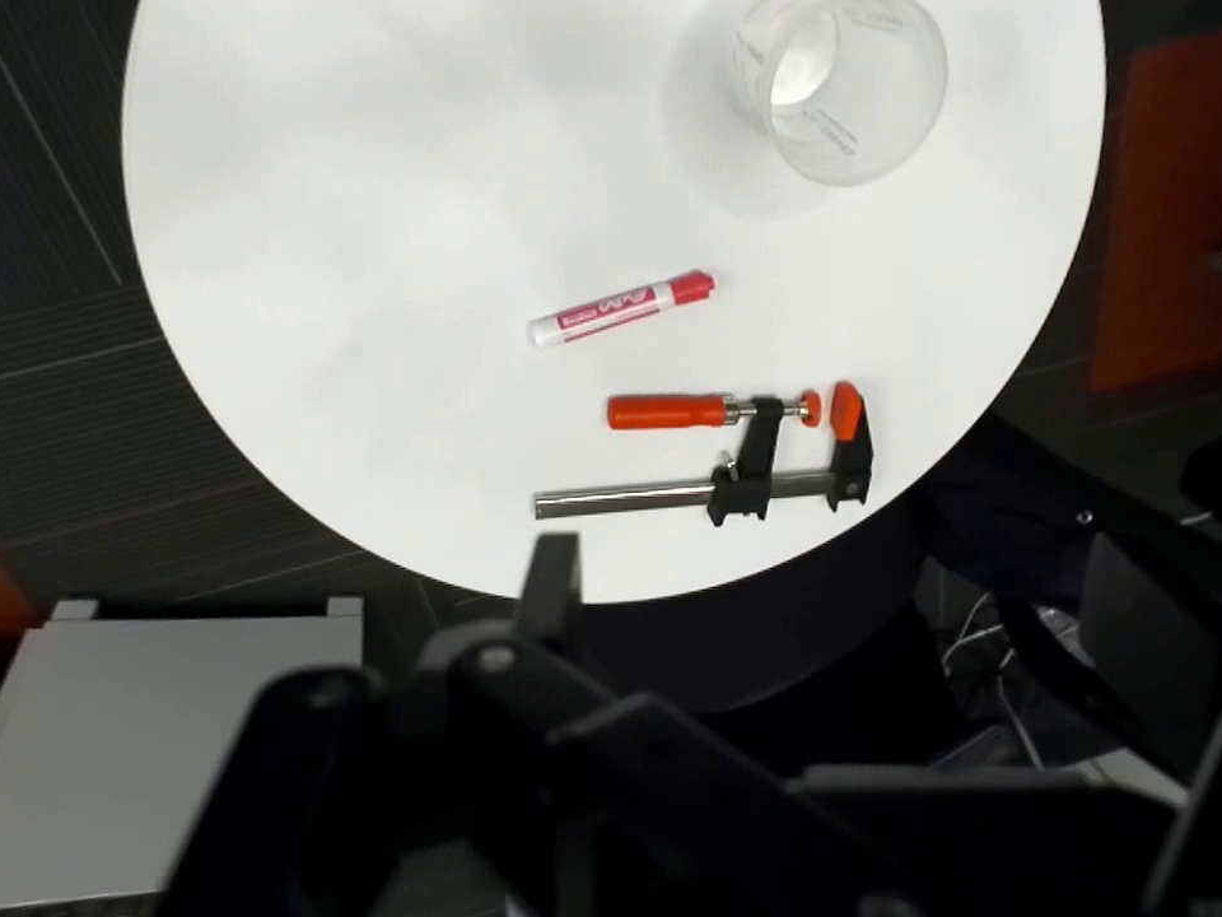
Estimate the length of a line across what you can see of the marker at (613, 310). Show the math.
Physical span: about 12.5 cm
Edge pixels: (530, 336), (713, 281)
Span in the image = sqrt((713 - 530)^2 + (336 - 281)^2) = 191 px
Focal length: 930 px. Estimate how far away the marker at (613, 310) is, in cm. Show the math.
Depth = focal length * physical span / span in the image = 930 * 12.5 / 191 = 60.9 cm
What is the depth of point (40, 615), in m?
1.423
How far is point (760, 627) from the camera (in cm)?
119.3
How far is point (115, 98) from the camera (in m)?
1.074
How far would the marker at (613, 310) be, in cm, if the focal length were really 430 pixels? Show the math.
Depth = focal length * physical span / span in the image = 430 * 12.5 / 191 = 28.1 cm
